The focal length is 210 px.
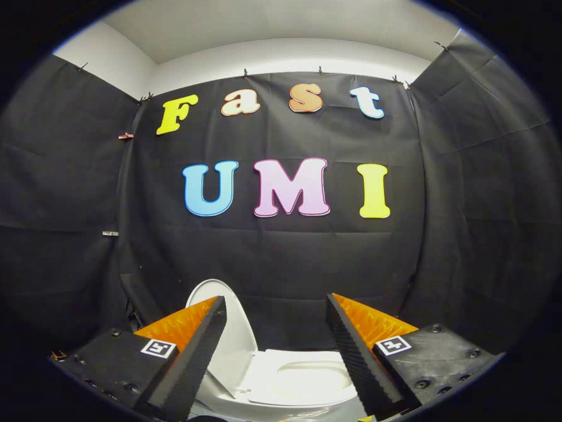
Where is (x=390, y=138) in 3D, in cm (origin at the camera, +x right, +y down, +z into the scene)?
(64.8, -49.2, 102.5)

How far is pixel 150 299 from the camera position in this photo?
3.088ft

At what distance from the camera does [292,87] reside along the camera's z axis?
1118mm

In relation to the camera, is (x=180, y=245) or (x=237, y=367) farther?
(x=180, y=245)

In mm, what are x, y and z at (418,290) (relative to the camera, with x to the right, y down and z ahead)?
(783, 506, 894)

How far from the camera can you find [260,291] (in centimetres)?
92.3

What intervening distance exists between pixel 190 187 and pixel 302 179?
579 millimetres

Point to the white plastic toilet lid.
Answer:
(229,332)

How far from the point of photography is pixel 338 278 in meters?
0.912

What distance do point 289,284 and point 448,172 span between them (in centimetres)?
108.1

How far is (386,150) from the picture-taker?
1008 mm

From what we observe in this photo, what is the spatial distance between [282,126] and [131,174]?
981 millimetres

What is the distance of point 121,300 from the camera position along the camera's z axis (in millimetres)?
846

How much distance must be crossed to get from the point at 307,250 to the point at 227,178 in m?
0.556

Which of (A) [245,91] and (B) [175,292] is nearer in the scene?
(B) [175,292]

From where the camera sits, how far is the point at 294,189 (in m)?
0.966

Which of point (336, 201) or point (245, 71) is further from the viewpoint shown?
point (245, 71)

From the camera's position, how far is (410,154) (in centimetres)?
99.9

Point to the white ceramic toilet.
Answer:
[302,383]
